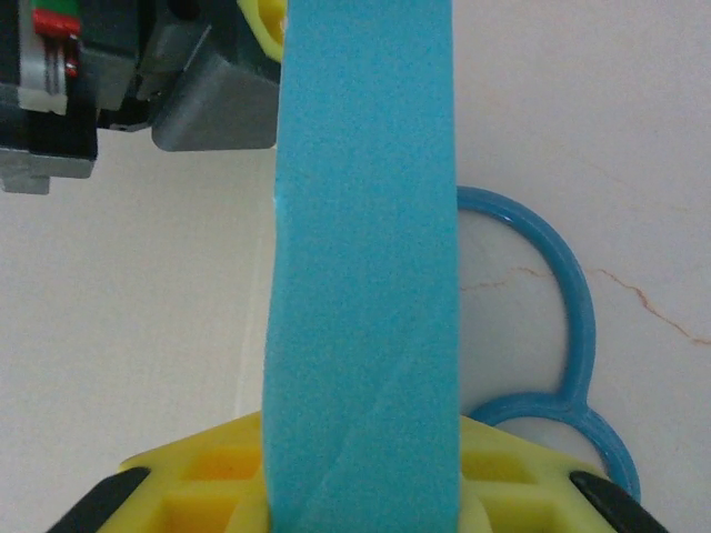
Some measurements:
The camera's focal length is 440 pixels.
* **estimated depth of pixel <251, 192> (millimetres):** 208
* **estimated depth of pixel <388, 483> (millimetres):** 54
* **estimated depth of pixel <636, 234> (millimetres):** 165
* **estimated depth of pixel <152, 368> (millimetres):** 209
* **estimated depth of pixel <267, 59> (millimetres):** 96
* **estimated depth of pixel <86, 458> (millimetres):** 212
